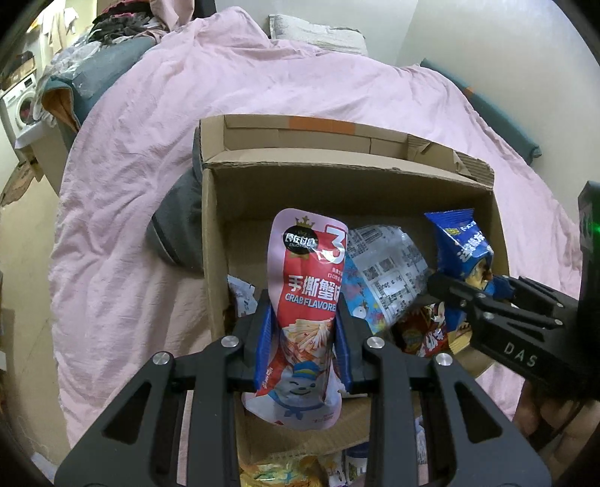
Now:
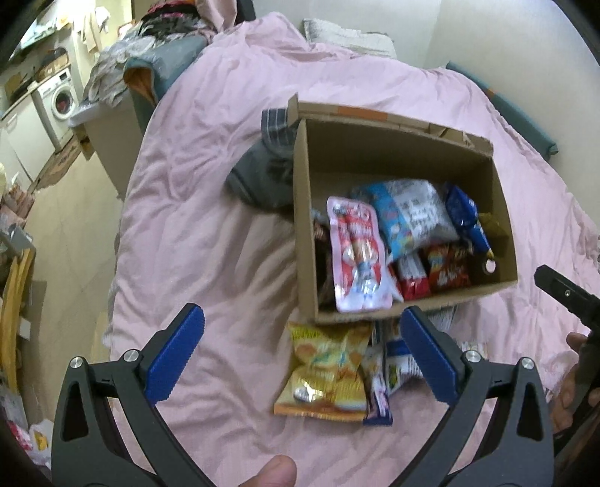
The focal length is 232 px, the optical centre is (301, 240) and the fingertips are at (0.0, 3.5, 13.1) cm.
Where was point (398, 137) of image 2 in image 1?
[362, 174]
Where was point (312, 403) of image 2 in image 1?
out of view
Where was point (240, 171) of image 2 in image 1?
[160, 220]
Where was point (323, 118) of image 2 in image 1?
[251, 155]
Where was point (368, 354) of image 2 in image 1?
[324, 453]
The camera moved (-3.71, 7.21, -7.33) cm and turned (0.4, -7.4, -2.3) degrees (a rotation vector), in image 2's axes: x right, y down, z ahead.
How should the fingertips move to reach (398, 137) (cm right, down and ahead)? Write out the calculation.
Same point in image 1: (362, 174)
Lens distortion: too large to triangulate
Depth by eye ≈ 21.9 cm
Right of the camera ≈ 10.6 cm
Down from the camera ≈ -11.3 cm
From the fingertips = (right, down, depth) - fingertips = (10.6, -11.3, 21.9) - (0.0, 3.5, 13.1) = (10.6, -14.8, 8.8) cm
Is that point where the fingertips would close? no
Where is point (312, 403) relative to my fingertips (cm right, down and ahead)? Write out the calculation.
Same point in image 1: out of view, so can't triangulate
Depth by eye ≈ 15.9 cm
Right of the camera ≈ 1.0 cm
Down from the camera ≈ 13.7 cm
From the fingertips = (right, down, depth) - fingertips = (1.0, 13.7, 15.9) - (0.0, 3.5, 13.1) = (1.0, 10.2, 2.8) cm
Is that point where the fingertips would close? no
